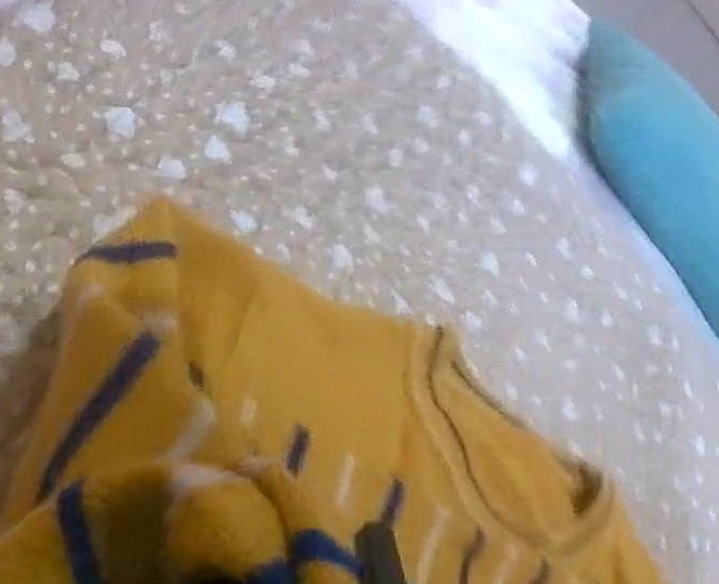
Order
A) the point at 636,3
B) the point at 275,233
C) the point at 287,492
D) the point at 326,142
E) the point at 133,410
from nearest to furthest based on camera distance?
the point at 287,492 → the point at 133,410 → the point at 275,233 → the point at 326,142 → the point at 636,3

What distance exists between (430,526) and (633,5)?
193.0cm

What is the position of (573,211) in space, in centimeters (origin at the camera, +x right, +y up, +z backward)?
(14.7, 5.7, -43.9)

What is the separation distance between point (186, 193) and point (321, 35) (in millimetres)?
157

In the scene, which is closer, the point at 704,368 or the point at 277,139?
the point at 277,139

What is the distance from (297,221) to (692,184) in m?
0.493

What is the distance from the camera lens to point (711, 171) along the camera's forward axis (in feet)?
1.938

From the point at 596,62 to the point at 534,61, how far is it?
0.305 ft

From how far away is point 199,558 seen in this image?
8.8 centimetres

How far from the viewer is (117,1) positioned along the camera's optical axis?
0.236 meters

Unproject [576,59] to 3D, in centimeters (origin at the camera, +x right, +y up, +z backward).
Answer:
(28.4, 30.8, -80.0)

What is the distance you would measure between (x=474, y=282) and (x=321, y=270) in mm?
104

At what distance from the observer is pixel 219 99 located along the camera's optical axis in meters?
0.251

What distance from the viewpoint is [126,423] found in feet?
0.403

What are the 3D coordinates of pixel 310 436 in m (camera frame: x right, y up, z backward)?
(-0.015, -0.043, -0.196)

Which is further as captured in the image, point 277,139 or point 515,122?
point 515,122

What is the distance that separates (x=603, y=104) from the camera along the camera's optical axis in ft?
1.960

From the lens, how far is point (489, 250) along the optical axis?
0.345 m

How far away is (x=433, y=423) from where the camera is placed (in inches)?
9.55

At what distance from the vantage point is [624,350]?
413 millimetres

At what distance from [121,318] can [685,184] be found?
593 mm

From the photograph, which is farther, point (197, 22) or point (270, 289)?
point (197, 22)

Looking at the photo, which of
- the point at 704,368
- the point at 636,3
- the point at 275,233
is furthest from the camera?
the point at 636,3
